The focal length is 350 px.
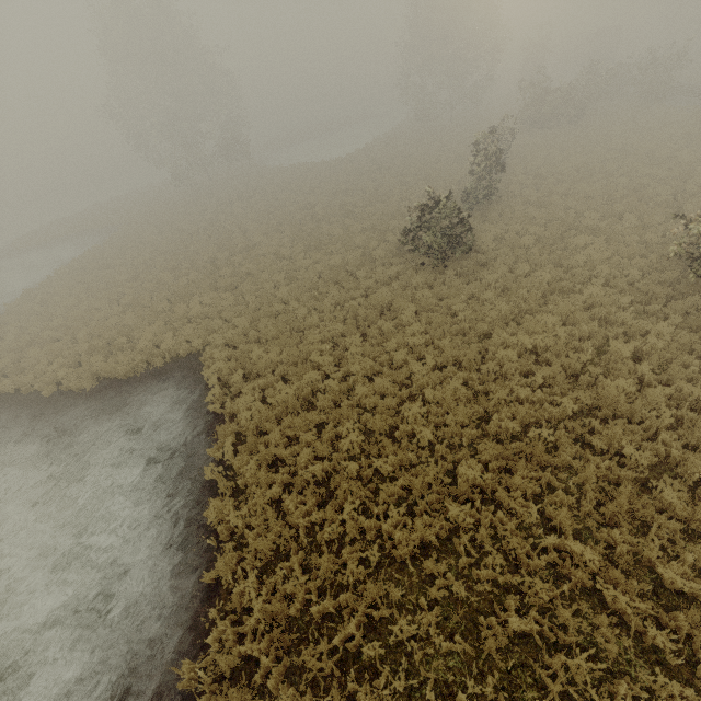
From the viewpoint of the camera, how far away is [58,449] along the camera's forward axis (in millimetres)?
11680

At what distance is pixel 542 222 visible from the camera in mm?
16594

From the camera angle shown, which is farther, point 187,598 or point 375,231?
point 375,231

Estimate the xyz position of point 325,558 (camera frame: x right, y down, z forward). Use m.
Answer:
(-0.46, 3.91, 6.61)

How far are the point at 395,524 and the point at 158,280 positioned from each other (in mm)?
19846

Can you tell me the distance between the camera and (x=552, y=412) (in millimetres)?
8523

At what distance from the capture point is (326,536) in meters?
7.28

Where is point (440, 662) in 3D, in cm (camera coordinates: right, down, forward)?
(143, 493, 555)

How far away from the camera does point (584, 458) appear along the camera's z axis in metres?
7.57

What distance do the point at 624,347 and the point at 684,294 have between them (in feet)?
11.5

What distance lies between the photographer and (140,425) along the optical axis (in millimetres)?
11789

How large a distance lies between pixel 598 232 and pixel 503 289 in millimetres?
5204

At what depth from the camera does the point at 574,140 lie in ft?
85.2

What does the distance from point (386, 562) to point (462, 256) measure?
1264 cm

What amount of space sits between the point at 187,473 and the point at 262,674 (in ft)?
17.4

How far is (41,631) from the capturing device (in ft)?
24.5

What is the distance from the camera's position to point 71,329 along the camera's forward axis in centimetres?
1775

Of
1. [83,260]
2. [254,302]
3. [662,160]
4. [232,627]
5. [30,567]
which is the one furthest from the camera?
[83,260]

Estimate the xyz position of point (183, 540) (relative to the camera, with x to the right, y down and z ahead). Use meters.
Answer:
(-3.92, 4.46, 8.22)

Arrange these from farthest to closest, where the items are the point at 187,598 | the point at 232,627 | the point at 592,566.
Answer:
1. the point at 187,598
2. the point at 232,627
3. the point at 592,566

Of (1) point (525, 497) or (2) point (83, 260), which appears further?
(2) point (83, 260)

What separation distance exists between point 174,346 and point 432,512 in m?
12.6

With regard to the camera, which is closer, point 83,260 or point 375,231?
point 375,231
